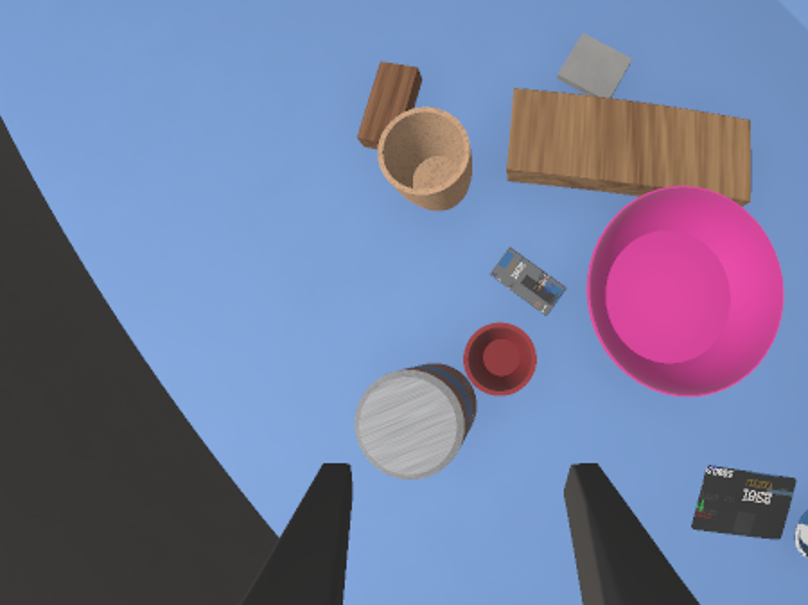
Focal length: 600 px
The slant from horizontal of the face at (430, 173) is 1 degree.
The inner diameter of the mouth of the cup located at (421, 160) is 2.2in.
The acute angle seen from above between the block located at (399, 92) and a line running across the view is 75 degrees.
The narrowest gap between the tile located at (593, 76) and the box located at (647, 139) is 0.3in.
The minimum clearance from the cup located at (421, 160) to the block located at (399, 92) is 0.5in.
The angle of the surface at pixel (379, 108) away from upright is 90 degrees.
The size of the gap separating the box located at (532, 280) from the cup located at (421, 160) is 2.0in.
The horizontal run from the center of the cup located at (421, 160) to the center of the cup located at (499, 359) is 5.8in.
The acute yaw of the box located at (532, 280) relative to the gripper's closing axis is 36 degrees.
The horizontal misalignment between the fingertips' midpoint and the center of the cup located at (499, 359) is 0.9in.
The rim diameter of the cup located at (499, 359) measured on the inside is 1.7in.
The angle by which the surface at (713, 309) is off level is 0 degrees.
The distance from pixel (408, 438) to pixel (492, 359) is 5.3in.
